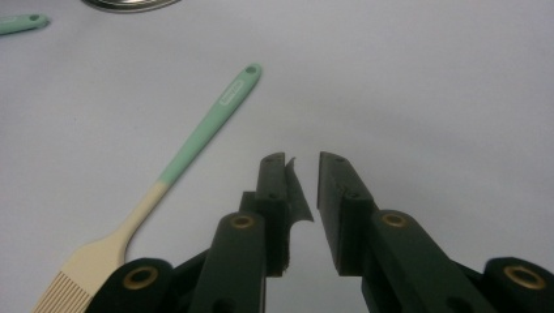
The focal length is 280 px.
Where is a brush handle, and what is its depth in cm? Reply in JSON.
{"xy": [231, 98], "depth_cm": 20.4}
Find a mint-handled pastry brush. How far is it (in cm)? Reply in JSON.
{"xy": [97, 258], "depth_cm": 15.8}
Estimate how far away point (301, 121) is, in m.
0.200
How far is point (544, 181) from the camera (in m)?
0.173
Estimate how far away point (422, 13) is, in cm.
24.1
